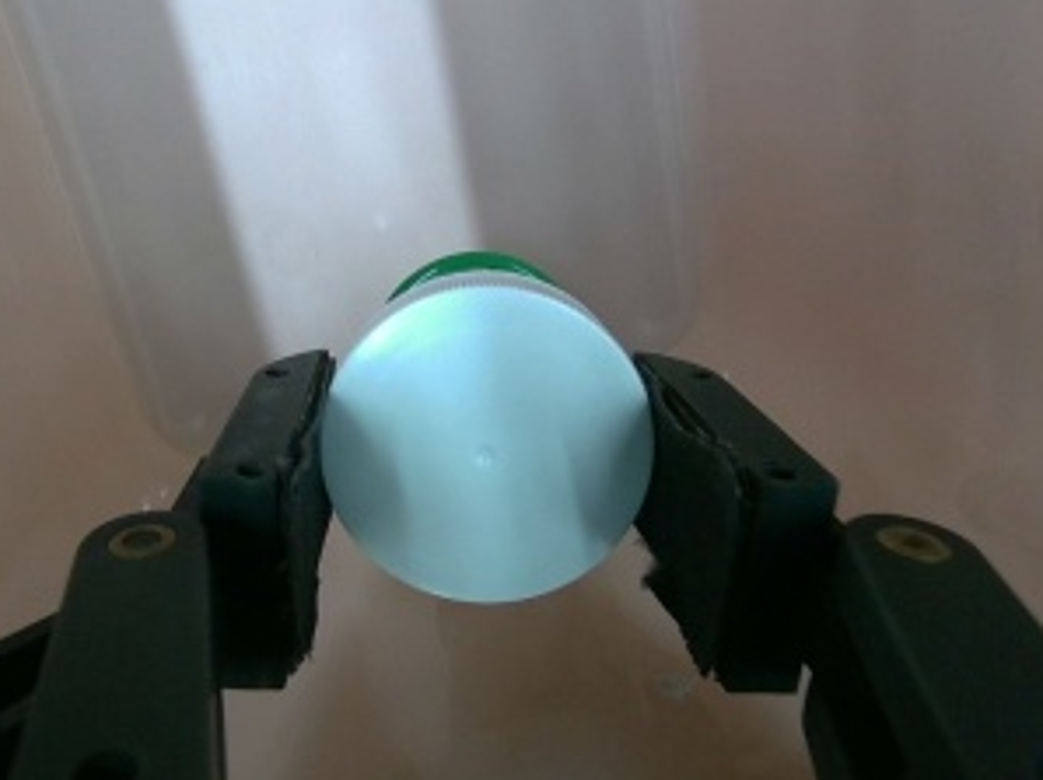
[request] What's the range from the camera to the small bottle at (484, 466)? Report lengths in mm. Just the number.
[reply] 90
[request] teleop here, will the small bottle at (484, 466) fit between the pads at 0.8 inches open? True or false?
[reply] False.
